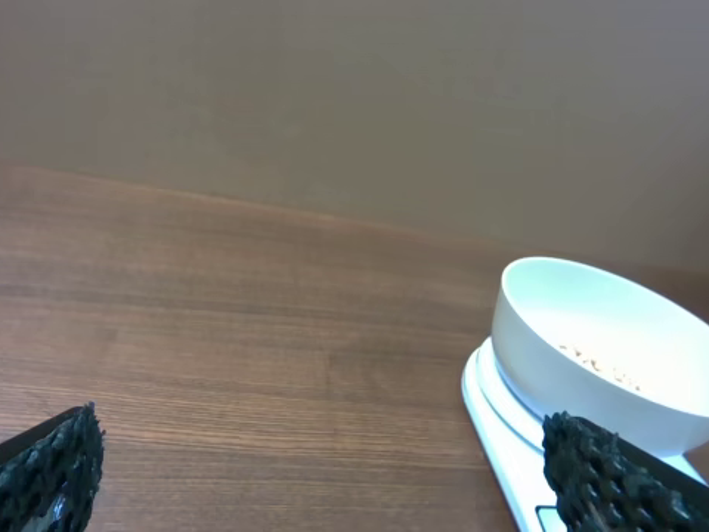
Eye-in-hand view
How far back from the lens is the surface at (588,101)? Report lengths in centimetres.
Estimated at 60.6 cm.
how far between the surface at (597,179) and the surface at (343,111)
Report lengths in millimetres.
~364 mm
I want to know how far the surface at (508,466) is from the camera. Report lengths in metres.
Around 0.303 m.
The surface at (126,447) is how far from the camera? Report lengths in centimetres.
The surface at (126,447) sits about 26.8 cm away.
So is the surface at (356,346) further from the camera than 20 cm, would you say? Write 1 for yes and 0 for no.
1
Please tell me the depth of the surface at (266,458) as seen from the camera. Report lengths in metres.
About 0.286 m.
